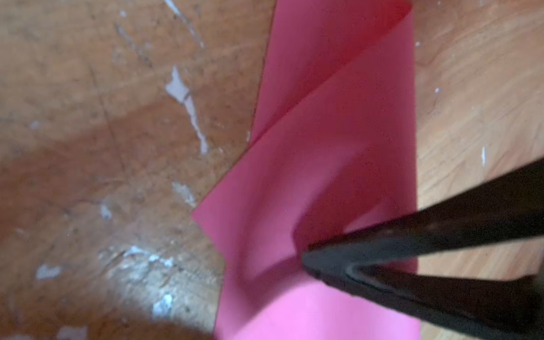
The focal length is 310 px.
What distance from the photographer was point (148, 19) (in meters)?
0.07

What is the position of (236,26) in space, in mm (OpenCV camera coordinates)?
(-11, -37, 91)

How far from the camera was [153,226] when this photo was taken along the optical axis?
0.08m

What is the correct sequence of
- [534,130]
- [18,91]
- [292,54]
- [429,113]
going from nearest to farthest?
[18,91], [292,54], [429,113], [534,130]

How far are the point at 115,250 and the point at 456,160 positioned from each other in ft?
0.64

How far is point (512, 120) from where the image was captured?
0.851ft

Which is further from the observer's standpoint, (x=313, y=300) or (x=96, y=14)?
(x=313, y=300)

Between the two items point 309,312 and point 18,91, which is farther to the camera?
point 309,312

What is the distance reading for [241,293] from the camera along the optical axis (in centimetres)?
9.8

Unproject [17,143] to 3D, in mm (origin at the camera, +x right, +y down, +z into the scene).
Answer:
(-51, -5, 56)

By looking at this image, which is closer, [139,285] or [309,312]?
[139,285]

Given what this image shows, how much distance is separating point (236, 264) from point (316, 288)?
0.04 m

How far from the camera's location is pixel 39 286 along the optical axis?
5.9 cm

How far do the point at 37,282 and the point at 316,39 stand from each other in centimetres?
10.5

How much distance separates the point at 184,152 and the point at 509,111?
25.5 centimetres

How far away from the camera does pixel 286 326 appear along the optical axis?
113 millimetres

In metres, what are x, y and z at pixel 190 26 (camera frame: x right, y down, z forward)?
(-0.022, -0.034, 0.081)

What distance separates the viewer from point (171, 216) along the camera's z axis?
0.262 ft

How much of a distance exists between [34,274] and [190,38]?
0.06 m

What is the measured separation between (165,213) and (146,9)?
0.05m

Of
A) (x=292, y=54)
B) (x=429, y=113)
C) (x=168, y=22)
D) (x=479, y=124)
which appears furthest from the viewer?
(x=479, y=124)

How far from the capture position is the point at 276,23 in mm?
100

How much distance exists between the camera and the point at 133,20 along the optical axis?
71 millimetres
